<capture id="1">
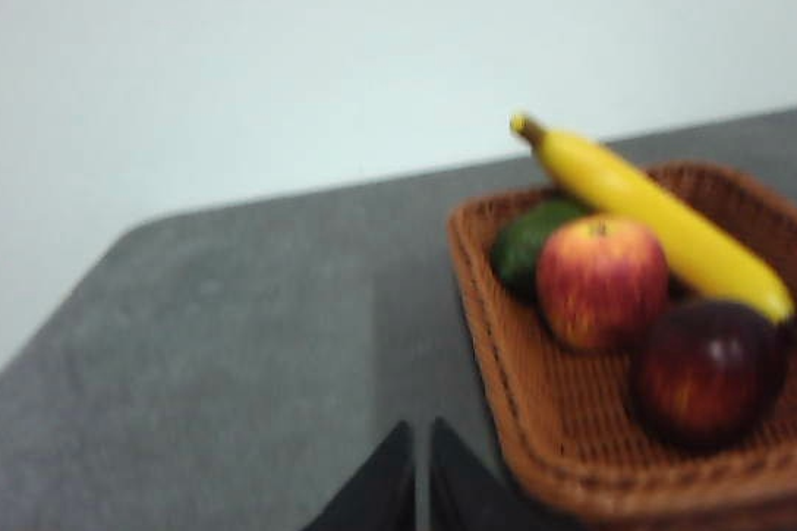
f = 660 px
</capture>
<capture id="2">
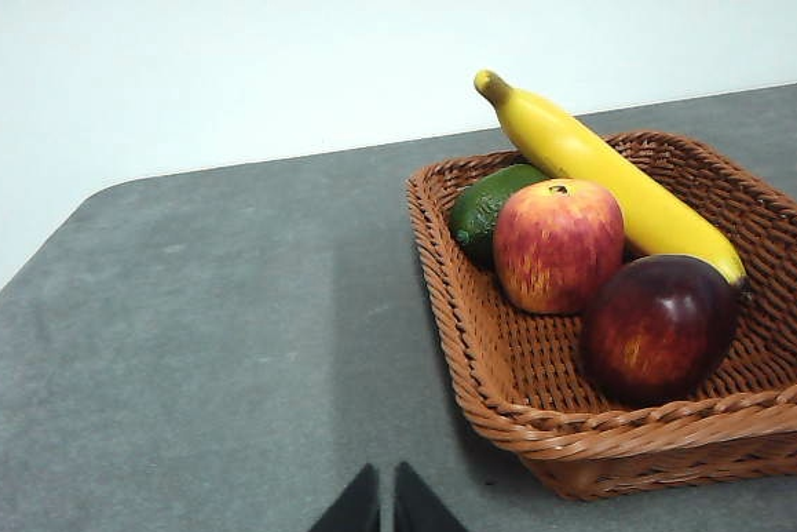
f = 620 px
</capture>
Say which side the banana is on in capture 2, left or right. right
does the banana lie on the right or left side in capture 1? right
